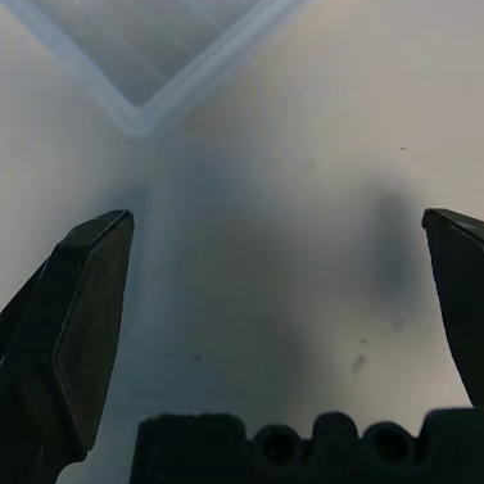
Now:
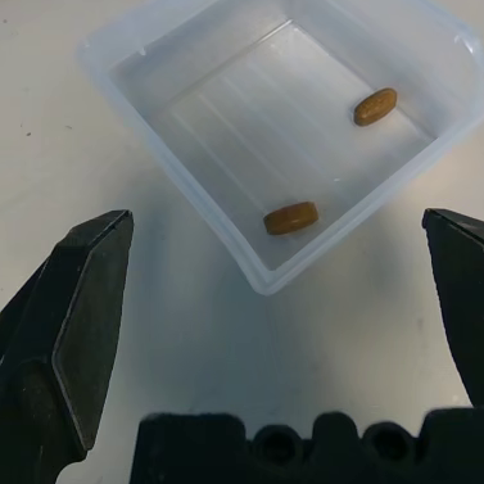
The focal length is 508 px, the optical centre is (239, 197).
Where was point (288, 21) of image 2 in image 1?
out of view
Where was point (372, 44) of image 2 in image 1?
out of view
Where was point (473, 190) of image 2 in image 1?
[366, 20]
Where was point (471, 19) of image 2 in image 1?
out of view
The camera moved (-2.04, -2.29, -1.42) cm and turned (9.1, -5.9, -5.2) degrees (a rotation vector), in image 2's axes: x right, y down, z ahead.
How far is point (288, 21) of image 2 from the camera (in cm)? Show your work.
Same point in image 1: out of view, so can't triangulate
Depth ≈ 21.5 cm
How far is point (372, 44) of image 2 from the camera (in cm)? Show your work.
Same point in image 1: out of view, so can't triangulate
Depth ≈ 20.2 cm
